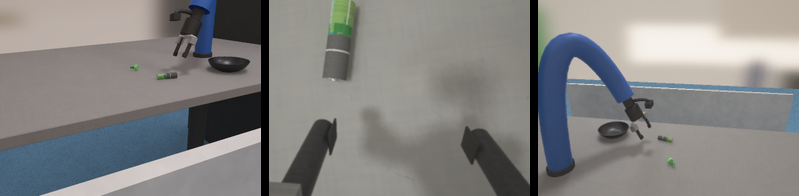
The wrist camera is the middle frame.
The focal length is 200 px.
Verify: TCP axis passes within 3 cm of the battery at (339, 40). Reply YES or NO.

NO

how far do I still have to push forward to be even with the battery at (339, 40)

About 7.2 cm along the axis.

